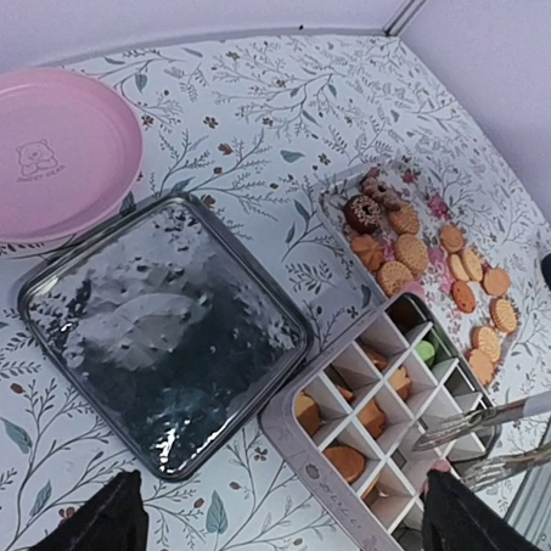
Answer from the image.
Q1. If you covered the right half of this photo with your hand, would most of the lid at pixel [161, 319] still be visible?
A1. Yes.

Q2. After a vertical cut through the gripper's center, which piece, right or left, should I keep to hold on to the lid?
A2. Left.

